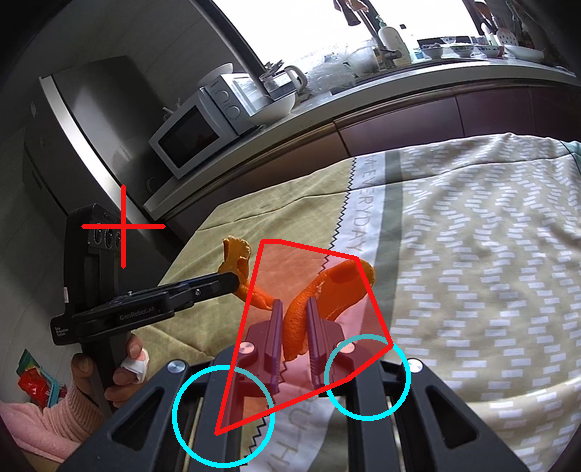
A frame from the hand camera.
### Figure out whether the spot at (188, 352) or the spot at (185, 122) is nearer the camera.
the spot at (188, 352)

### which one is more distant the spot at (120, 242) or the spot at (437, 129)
the spot at (437, 129)

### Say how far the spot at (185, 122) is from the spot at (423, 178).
822 mm

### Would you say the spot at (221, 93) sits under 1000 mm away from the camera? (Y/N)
Y

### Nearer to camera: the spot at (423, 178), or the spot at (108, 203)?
the spot at (423, 178)

